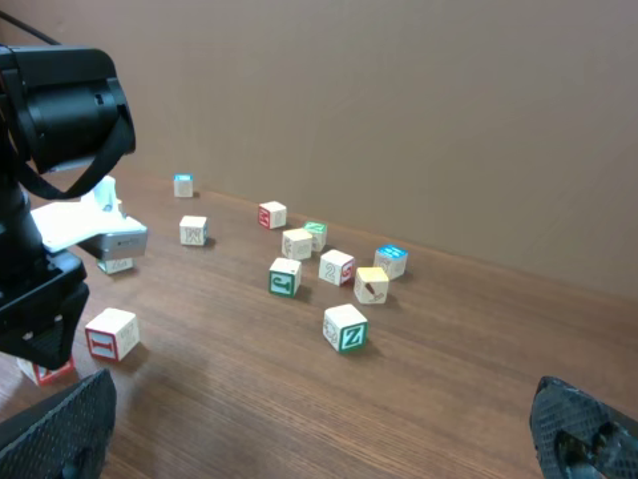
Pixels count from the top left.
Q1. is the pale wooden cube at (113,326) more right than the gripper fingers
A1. no

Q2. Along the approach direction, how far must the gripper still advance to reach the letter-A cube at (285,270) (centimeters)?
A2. approximately 34.1 cm

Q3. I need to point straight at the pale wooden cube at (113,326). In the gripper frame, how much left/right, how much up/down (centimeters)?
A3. left 17.6 cm, then down 14.3 cm

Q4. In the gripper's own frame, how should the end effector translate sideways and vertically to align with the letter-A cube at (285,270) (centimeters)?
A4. left 4.5 cm, then down 15.6 cm

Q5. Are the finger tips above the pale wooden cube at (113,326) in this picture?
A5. no

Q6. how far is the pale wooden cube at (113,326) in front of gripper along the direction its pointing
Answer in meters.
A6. approximately 0.219 m

